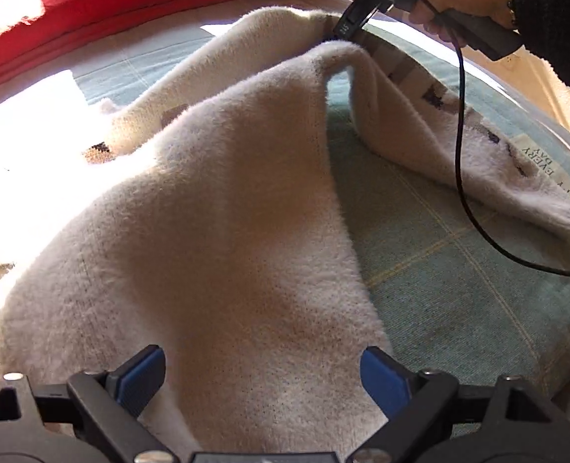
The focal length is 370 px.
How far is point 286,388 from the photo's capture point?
0.20m

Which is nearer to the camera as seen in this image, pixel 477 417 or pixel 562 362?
pixel 477 417

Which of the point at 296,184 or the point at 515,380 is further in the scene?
the point at 296,184

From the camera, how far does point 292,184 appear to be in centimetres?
28.9

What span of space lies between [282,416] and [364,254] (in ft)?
0.46

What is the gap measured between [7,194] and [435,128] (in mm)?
415

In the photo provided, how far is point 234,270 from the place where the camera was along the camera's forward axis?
0.788ft

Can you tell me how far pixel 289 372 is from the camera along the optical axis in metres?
0.21

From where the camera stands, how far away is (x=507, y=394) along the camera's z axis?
78 millimetres

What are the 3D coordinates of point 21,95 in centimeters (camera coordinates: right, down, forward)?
(-42.9, -23.9, 47.2)

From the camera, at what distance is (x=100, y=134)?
0.31 m

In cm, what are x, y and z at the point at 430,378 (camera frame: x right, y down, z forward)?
(4.2, 4.1, 9.4)

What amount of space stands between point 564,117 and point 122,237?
5.396 feet

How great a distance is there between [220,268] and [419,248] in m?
0.17

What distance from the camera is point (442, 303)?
0.26 meters

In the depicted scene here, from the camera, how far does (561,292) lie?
0.28 metres

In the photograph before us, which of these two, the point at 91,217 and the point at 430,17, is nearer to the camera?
the point at 91,217

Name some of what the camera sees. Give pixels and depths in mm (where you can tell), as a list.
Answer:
- black cable [458,167]
- fluffy cream sweater [218,227]: 235 mm
- grey-green bed cover [466,287]: 275 mm
- red blanket [94,4]: 561 mm
